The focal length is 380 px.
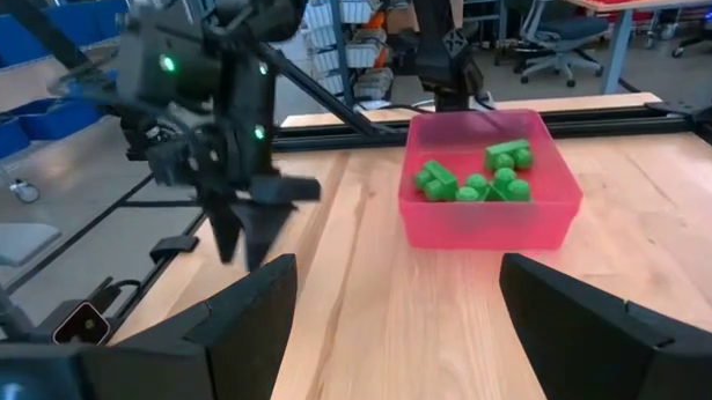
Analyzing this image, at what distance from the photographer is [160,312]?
1.299 feet

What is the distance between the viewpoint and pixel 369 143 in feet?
2.139

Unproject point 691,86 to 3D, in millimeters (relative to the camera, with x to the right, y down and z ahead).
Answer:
(2349, -798, 2557)

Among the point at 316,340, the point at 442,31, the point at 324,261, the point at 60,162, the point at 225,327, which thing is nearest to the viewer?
the point at 225,327

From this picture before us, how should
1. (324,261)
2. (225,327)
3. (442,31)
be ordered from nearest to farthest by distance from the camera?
(225,327)
(324,261)
(442,31)

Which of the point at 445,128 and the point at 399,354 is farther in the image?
the point at 445,128

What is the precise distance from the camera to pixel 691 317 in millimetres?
307

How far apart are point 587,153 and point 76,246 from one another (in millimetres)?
2389

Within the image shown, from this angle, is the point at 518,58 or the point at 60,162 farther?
the point at 518,58

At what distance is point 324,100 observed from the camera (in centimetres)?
62.4

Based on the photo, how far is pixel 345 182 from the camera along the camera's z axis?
1.880 feet

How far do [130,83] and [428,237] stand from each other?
12.28 inches

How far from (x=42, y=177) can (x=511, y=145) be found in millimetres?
3543

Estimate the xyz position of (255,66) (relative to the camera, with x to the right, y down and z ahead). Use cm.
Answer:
(-9.1, -12.1, 34.3)

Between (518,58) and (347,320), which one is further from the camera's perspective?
(518,58)

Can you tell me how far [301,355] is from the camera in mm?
329

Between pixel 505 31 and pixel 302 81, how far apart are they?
3673 millimetres

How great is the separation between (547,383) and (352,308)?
0.295 meters

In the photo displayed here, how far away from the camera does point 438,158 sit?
589mm

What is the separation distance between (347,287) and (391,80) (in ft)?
10.180

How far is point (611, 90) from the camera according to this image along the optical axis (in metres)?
2.309

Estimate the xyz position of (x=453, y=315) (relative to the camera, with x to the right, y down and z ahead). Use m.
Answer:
(0.090, 0.107, 0.344)

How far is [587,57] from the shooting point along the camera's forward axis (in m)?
3.268
